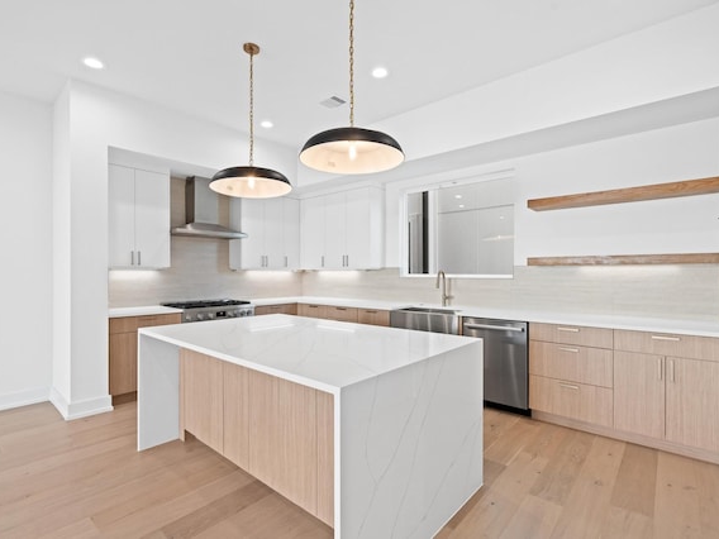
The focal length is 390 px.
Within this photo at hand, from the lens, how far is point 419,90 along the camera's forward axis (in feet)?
11.6

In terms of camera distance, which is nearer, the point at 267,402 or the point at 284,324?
the point at 267,402

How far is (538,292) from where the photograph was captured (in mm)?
3895

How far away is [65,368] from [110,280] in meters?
1.03

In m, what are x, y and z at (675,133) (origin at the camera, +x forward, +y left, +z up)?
(3.13, -2.53, 1.09)

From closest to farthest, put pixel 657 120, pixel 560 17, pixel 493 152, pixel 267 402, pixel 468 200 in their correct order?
pixel 267 402 < pixel 560 17 < pixel 657 120 < pixel 493 152 < pixel 468 200

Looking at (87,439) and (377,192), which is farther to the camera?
(377,192)

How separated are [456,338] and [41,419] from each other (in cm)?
362

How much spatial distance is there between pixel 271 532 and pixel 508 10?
3.28 meters

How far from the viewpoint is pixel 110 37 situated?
2.80 m

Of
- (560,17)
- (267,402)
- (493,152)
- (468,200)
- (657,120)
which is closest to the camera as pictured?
(267,402)

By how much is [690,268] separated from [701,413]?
1139 millimetres

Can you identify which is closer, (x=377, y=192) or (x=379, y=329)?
(x=379, y=329)

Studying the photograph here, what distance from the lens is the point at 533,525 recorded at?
1968 millimetres

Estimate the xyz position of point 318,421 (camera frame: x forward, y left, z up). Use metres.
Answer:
(1.81, 0.19, -0.71)

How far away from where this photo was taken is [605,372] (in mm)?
2984

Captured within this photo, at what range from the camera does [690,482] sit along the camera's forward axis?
2369 mm

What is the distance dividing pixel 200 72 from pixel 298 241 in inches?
113

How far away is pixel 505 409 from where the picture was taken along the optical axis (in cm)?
359

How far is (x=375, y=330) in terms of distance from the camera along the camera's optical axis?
2.55 m

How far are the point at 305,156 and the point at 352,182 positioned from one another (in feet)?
9.83

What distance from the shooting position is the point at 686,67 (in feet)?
8.24

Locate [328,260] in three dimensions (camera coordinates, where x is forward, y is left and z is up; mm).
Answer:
(5463, 437, 135)
